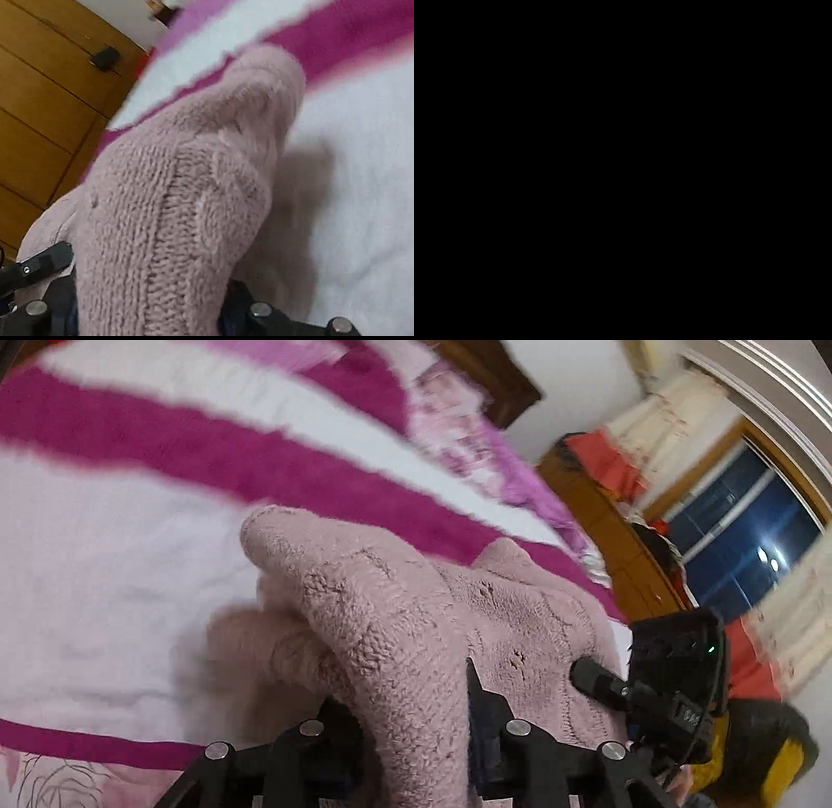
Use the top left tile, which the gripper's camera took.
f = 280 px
Query: How far does point (304, 163) lie from the point of view of this shot? Use m. Leave out the unit.
Result: 0.178
Query: Camera distance of point (236, 171)? Use m. Leave out the unit.
Result: 0.092
Query: So how far away from us is point (35, 202) in this picture? Use m. Leave out the unit.
Result: 1.567
Query: Please report the distance between the lens and point (176, 334). Use m. Leave out the unit.
Result: 0.064
Query: Say whether point (62, 335) is located less than 0.02 m from the camera that shot this. (Y/N)
Result: N
